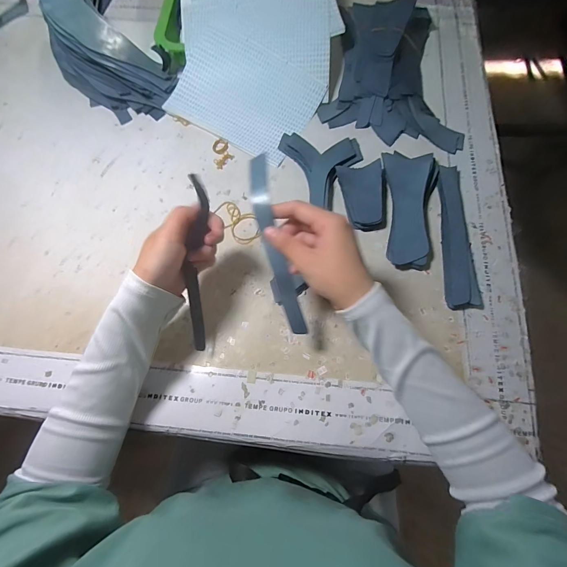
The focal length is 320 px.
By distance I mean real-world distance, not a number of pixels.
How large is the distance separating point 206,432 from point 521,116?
232.9 cm

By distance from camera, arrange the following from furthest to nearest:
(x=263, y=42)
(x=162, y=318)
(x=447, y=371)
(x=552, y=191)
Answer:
(x=552, y=191)
(x=263, y=42)
(x=162, y=318)
(x=447, y=371)

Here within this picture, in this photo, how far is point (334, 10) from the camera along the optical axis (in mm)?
490

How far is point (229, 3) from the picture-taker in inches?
19.58

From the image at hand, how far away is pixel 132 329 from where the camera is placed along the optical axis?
287 millimetres

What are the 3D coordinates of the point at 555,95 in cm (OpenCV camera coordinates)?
(138.0, -95.2, 172.1)

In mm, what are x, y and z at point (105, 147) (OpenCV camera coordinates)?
(-266, -201, 478)

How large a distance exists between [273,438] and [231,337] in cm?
12.0

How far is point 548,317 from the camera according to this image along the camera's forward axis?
150.0cm

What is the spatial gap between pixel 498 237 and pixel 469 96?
235 millimetres

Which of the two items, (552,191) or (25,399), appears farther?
(552,191)

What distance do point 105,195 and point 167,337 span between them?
0.765ft

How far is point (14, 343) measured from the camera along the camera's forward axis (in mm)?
373

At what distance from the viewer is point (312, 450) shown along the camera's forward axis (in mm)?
331

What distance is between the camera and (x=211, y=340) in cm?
37.1

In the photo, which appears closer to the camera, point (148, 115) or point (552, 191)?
point (148, 115)

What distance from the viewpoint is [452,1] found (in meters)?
0.572

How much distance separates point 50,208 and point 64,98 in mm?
207

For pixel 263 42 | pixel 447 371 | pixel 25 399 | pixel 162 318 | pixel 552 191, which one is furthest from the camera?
pixel 552 191

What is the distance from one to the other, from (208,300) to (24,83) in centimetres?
50.3

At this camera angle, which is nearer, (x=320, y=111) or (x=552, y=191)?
(x=320, y=111)

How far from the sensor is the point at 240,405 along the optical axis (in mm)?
342

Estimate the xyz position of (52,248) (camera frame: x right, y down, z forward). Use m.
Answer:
(-0.309, -0.046, 0.418)
